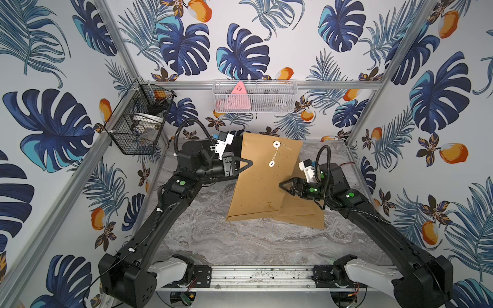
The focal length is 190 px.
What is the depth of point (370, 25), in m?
0.77
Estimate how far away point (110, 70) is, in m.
0.78
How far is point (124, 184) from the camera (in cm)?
86.2
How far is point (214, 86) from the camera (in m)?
0.93
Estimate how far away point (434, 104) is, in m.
0.69
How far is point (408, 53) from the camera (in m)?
0.82
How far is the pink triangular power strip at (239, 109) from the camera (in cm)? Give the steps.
Edges: (229, 109), (249, 109)
True size ≈ 9.6 cm
Apparent size = 249 - 229 = 20 px
Depth = focal length * true size / apparent size = 190 * 9.6 / 20 = 91.2 cm
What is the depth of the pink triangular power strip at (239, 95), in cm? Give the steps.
Edges: (239, 81), (239, 109)
True size ≈ 13.4 cm
Apparent size = 109 - 81 = 28 px
Depth = focal length * true size / apparent size = 190 * 13.4 / 28 = 90.9 cm
